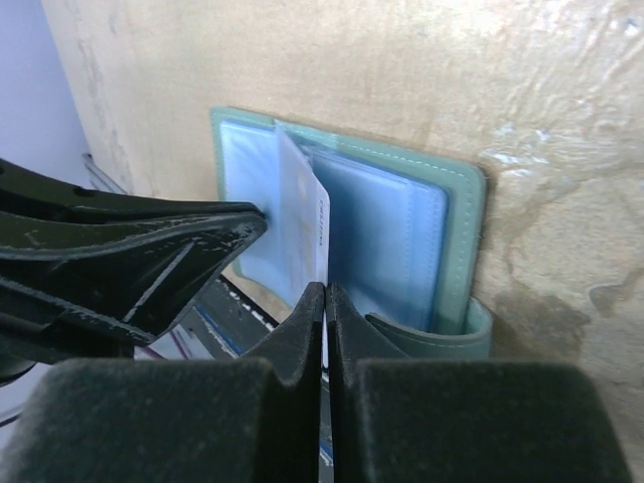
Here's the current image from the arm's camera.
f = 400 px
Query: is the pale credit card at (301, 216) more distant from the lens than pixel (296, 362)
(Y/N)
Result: Y
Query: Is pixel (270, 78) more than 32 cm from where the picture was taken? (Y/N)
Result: N
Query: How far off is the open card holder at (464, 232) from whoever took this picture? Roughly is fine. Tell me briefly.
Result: The open card holder at (464, 232) lies at roughly 11 cm from the camera.
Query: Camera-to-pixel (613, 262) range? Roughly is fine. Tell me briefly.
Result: Seen from the camera, pixel (613, 262) lies at a depth of 9 cm.
